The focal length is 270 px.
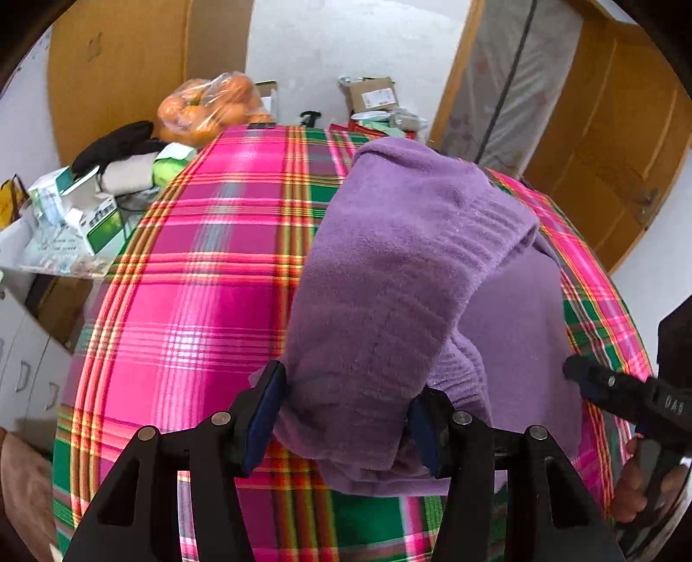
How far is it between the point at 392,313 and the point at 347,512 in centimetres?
10.8

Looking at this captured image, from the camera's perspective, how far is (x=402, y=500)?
11.3 centimetres

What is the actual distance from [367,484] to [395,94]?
1.247 metres

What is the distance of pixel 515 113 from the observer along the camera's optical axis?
1.123 metres

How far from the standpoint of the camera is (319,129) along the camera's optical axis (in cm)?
41.0

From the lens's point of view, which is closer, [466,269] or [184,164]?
[466,269]

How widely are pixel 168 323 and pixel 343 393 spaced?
0.131 m

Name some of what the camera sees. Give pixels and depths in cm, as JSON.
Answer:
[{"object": "purple garment", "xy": [402, 277], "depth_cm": 9.4}, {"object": "pink-and-green plaid cloth", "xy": [194, 268], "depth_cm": 18.2}]

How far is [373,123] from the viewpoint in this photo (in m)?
0.911

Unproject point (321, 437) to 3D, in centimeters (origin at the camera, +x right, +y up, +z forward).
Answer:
(-1.0, -6.0, 10.4)

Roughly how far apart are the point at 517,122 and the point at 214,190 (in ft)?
6.060

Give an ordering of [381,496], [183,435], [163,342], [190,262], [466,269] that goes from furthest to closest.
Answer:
[190,262] > [163,342] > [381,496] > [466,269] > [183,435]

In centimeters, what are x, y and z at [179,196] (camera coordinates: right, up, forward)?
(-17.8, 10.9, 23.3)

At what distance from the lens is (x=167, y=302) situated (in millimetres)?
161

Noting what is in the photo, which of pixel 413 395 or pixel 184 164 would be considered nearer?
pixel 413 395

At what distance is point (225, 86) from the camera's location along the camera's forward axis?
1.426ft

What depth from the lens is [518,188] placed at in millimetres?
449

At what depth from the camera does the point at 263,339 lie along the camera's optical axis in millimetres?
160
